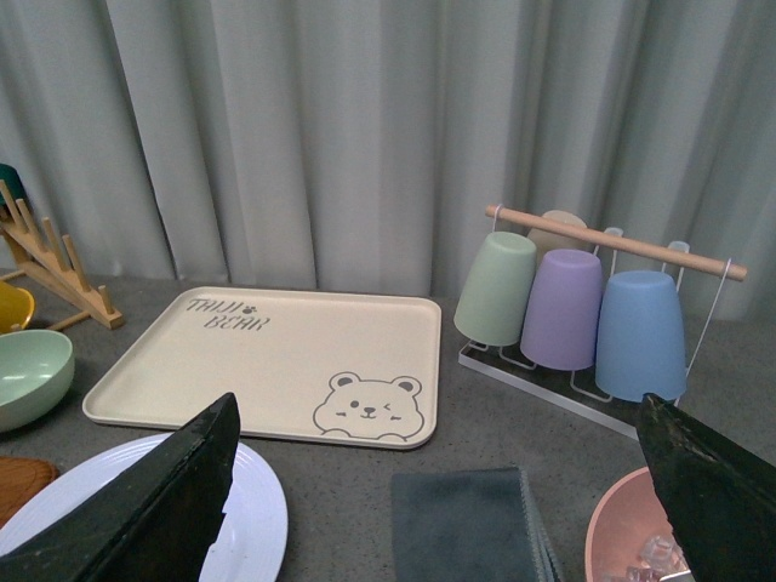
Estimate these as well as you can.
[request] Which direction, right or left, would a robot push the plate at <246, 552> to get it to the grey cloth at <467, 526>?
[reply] right
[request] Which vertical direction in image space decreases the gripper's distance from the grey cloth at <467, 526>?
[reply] down
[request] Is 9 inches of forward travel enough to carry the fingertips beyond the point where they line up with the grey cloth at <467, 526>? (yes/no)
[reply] yes
